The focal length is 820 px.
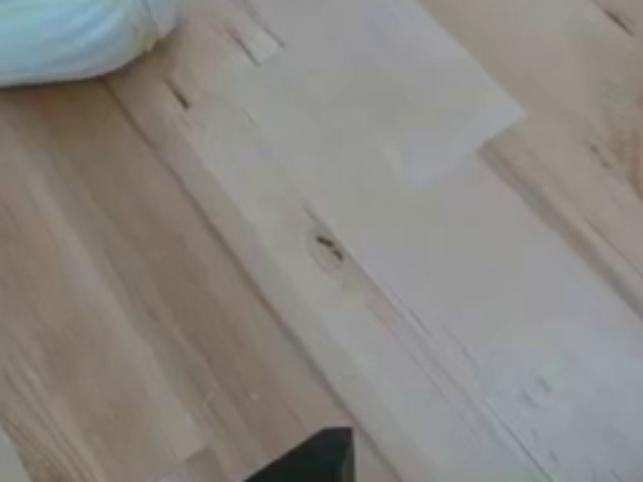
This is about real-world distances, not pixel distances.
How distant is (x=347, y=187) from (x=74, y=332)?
0.089 meters

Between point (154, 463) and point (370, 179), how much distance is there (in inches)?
3.99

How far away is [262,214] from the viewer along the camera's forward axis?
251 mm

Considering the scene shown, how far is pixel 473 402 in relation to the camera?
21.0cm

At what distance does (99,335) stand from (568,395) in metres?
0.133

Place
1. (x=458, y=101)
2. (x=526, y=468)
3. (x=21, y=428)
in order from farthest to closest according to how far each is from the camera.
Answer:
1. (x=458, y=101)
2. (x=21, y=428)
3. (x=526, y=468)

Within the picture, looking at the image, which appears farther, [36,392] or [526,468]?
[36,392]

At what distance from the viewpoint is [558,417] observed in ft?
0.665

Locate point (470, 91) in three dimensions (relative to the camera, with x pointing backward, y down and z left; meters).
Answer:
(-0.257, -0.047, -0.048)

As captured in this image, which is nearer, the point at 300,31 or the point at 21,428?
the point at 21,428

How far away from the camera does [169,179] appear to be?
0.264 meters

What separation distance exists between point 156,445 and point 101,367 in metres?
0.029

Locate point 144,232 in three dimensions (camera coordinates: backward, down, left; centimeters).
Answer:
(-25.7, -0.2, 5.1)

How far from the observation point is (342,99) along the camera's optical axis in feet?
0.872

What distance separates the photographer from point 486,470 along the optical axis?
0.201 metres

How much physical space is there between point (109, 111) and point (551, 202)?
14.5 cm

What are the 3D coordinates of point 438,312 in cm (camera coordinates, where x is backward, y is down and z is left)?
(-22.4, 2.0, -3.3)

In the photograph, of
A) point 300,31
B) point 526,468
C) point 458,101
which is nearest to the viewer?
point 526,468

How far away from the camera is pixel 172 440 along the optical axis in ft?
0.732

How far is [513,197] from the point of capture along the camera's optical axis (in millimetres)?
236

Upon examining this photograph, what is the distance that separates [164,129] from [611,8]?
0.488 ft

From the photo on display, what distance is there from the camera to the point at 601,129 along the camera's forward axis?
0.792ft
